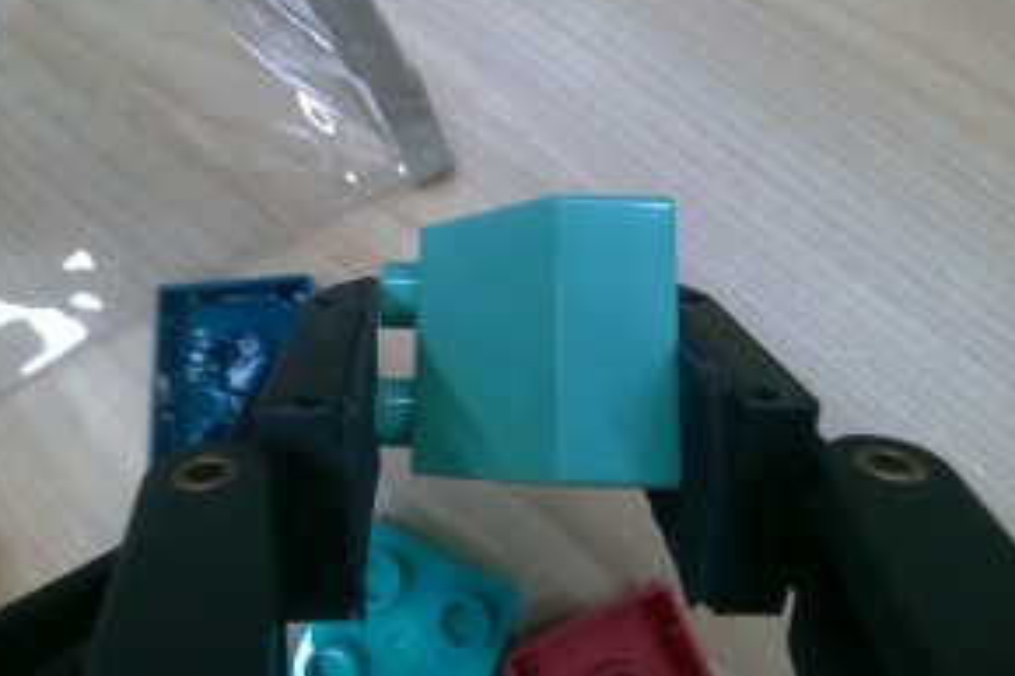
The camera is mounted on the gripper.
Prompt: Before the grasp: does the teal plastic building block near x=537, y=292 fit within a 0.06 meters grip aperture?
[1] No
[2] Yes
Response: 2

